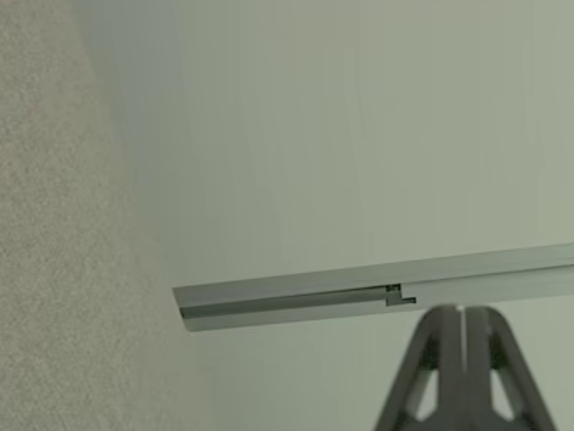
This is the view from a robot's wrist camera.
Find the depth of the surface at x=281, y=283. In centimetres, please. 66.7
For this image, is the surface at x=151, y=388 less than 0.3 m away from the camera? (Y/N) N
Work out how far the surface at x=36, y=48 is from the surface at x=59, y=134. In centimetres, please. 3.8
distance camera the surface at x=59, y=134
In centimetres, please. 35.0
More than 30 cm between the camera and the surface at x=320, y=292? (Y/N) Y
